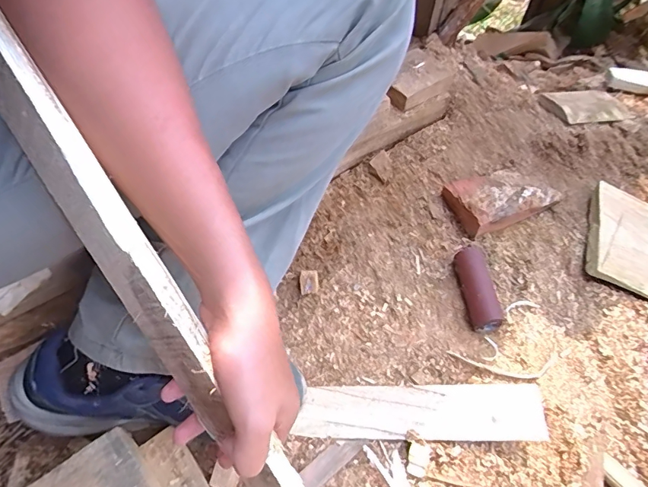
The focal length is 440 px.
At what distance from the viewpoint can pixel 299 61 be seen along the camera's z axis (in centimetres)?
30.7

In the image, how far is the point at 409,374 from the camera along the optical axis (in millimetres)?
517

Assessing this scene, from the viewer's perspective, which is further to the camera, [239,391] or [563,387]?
[563,387]

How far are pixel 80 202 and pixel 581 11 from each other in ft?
4.14

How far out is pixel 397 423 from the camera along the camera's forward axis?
47.8 cm

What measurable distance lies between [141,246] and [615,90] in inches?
37.53

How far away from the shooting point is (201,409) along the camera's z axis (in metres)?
0.33

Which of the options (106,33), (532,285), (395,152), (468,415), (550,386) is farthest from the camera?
(395,152)

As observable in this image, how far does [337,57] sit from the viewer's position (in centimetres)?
32.1

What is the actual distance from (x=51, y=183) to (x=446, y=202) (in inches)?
20.51

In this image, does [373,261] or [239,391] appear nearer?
[239,391]

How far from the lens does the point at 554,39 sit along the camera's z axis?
3.587 feet

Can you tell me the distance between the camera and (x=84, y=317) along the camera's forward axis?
0.40 m

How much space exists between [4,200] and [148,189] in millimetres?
122

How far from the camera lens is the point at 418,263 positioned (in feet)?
1.99

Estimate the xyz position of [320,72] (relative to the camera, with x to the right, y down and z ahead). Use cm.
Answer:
(-0.3, -12.6, 32.4)

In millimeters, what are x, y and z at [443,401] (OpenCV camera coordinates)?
(131, 173, 481)

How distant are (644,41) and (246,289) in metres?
1.23

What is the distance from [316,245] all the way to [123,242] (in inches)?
14.17

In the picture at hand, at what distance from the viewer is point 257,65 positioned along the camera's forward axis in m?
0.31

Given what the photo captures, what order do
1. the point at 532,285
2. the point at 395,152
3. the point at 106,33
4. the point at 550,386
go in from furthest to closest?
the point at 395,152 → the point at 532,285 → the point at 550,386 → the point at 106,33

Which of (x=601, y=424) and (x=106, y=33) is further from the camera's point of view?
(x=601, y=424)

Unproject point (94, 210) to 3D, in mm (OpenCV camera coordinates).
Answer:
(-139, -20, 266)
